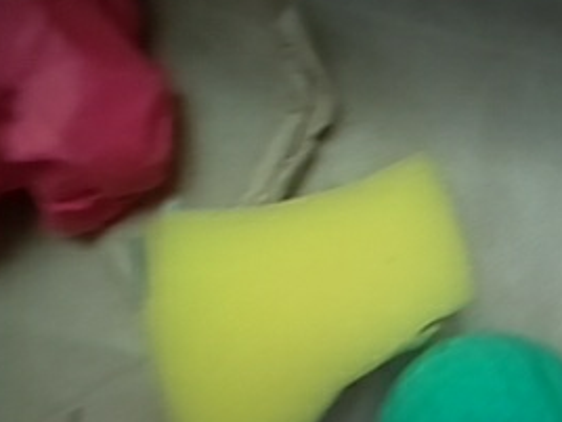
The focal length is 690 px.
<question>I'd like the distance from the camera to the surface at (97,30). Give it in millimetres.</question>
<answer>Estimated at 114 millimetres.</answer>
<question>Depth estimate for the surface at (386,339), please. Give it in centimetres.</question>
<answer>I'd estimate 10.9 centimetres.</answer>
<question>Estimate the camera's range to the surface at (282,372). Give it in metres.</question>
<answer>Somewhere near 0.106 metres.</answer>
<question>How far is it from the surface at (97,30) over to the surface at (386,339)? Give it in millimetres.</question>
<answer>~66 millimetres</answer>
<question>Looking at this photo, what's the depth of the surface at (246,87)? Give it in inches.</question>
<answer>Approximately 5.5 inches.</answer>
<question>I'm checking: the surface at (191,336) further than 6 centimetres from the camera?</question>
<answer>yep</answer>
